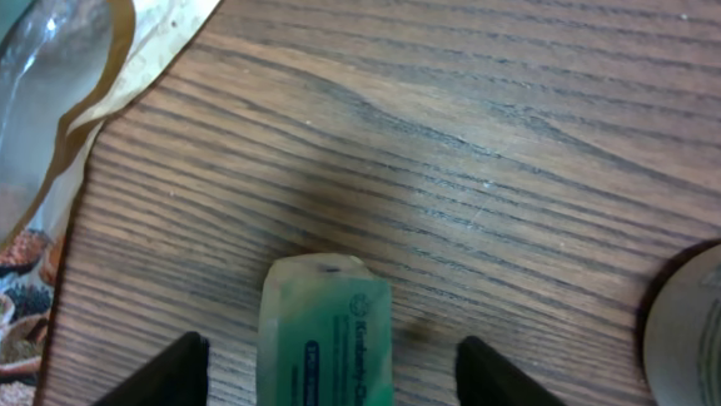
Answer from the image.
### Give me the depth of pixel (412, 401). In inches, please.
4.9 inches

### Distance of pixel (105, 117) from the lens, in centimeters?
12.3 centimeters

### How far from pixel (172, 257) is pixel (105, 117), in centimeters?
4.8 centimeters

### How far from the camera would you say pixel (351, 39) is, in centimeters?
12.8 centimeters

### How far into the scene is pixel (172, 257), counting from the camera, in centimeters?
12.6 centimeters

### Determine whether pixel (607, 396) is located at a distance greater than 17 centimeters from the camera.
no

